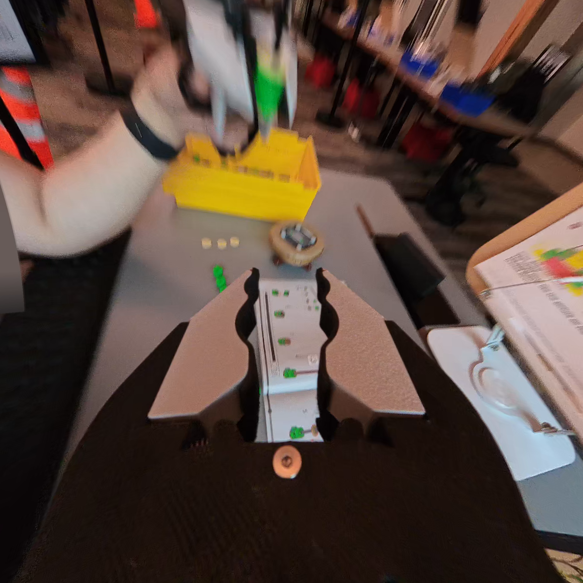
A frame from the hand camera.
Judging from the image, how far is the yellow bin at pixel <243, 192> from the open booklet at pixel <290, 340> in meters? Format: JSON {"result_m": 0.302}
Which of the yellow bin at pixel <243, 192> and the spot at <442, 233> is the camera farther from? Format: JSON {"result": "spot at <442, 233>"}
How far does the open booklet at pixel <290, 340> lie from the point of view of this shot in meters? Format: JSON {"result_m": 0.373}
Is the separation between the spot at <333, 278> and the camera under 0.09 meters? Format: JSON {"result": false}
